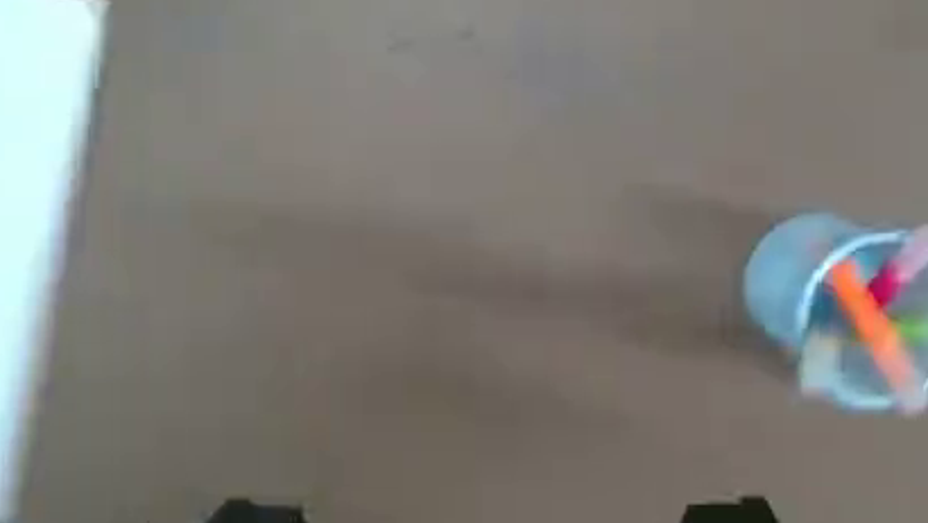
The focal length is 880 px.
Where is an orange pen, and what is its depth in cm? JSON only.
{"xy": [872, 324], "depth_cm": 43.2}
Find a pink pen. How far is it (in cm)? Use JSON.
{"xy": [922, 245], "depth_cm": 40.7}
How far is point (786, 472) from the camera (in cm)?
54.7
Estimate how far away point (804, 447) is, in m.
0.545
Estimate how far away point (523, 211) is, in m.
0.502
